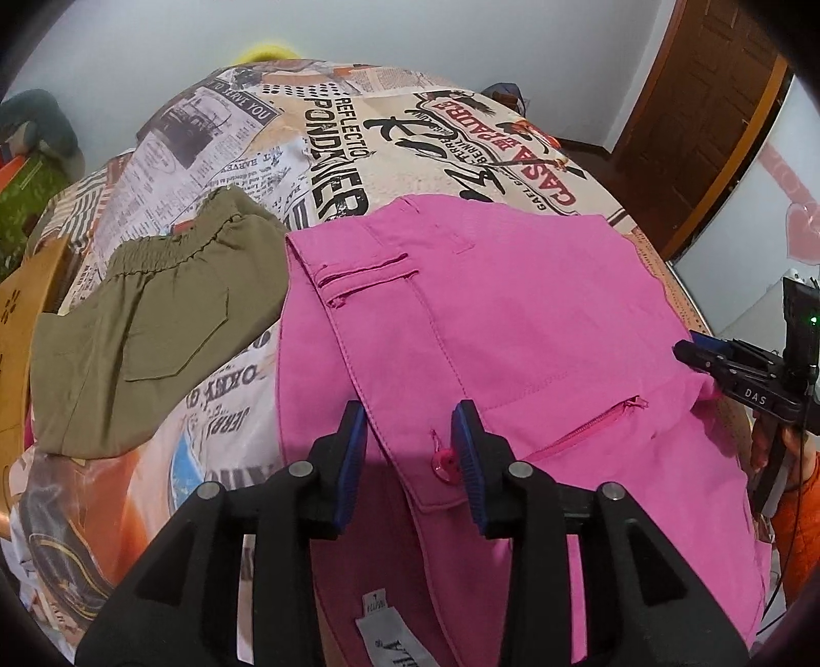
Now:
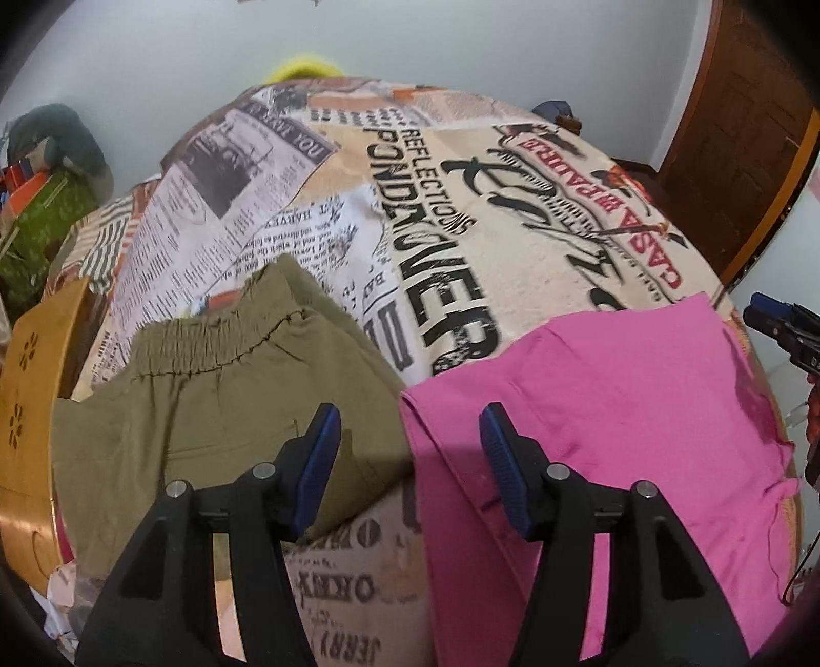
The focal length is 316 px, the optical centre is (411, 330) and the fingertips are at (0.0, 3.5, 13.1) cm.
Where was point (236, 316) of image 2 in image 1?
[193, 229]
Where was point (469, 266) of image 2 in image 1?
[359, 171]
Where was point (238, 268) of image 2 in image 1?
[198, 203]
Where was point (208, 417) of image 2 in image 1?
[164, 300]
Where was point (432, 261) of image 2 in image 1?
[333, 172]
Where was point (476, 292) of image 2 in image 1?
[357, 182]
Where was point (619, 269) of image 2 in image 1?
[502, 184]
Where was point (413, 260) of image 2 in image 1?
[321, 174]
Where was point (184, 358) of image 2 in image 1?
[151, 261]
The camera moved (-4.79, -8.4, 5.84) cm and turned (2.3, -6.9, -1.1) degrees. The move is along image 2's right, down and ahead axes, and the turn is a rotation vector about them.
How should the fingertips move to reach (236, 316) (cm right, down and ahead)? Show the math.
Same point in image 1: (193, 229)
Lens distortion: too large to triangulate
Estimated depth ≈ 22.0 cm
Right of the camera ≈ -13.7 cm
Down from the camera ≈ -1.1 cm
From the fingertips = (right, down, depth) − fingertips = (-13.7, -1.1, 22.0) − (0.0, 3.5, 13.1) = (-13.7, -4.6, 8.9) cm
Is that point where the fingertips would close? no
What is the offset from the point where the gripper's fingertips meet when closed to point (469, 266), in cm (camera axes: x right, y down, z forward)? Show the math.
Same point in image 1: (359, 171)
Lens distortion: too large to triangulate
Estimated depth ≈ 18.6 cm
Right of the camera ≈ 3.5 cm
Down from the camera ≈ -3.9 cm
From the fingertips = (right, down, depth) − fingertips = (3.5, -3.9, 18.6) − (0.0, 3.5, 13.1) = (3.5, -7.4, 5.5) cm
Is that point where the fingertips would close? no
